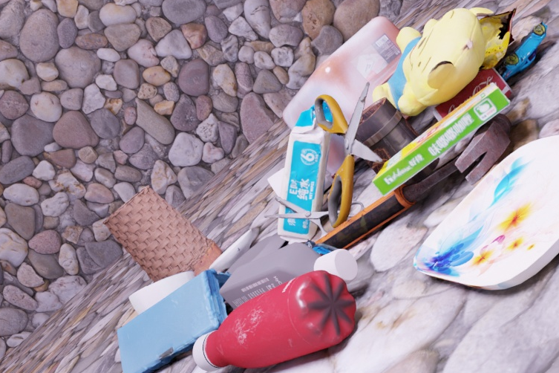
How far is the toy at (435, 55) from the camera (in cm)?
90.8
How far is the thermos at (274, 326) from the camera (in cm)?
72.4
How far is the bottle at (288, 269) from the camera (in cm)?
75.5
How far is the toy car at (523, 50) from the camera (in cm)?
94.6
